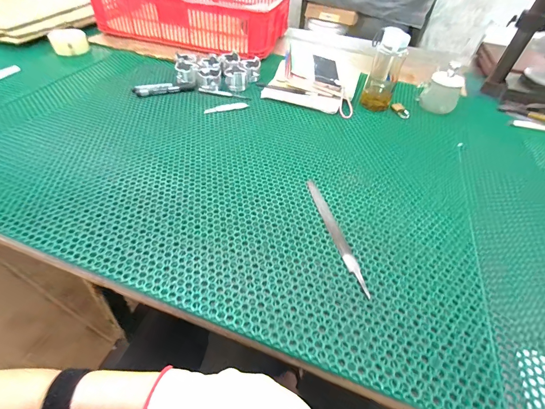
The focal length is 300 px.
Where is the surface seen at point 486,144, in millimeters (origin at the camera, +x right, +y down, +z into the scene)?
(514, -145, 712)

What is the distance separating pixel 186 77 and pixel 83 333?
817mm

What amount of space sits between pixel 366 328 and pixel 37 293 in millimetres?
891

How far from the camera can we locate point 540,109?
0.830m

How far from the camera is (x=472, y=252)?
478 mm

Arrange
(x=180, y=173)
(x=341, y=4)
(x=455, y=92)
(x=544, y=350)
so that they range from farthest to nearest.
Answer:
(x=341, y=4) > (x=455, y=92) > (x=180, y=173) > (x=544, y=350)

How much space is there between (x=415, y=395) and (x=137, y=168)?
0.558m

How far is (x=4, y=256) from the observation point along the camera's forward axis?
745mm

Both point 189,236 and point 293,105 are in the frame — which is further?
point 293,105

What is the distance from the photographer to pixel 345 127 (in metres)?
0.719

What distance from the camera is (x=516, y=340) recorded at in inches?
15.20

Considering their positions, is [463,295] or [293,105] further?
[293,105]

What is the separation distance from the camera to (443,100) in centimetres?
77.3

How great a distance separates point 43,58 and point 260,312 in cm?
100.0

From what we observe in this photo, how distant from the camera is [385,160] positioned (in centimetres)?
63.6

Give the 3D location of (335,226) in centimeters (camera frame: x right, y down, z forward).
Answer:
(10.5, 3.7, 49.4)

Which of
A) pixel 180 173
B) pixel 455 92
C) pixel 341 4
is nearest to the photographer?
pixel 180 173

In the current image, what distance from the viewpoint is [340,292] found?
411 mm

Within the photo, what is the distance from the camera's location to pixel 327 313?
0.387 metres

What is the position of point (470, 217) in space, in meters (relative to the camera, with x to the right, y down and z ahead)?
(0.359, 0.023, 0.537)

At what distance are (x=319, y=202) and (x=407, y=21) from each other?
1.994m

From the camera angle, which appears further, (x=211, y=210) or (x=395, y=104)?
(x=395, y=104)

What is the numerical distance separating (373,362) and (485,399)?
0.407ft
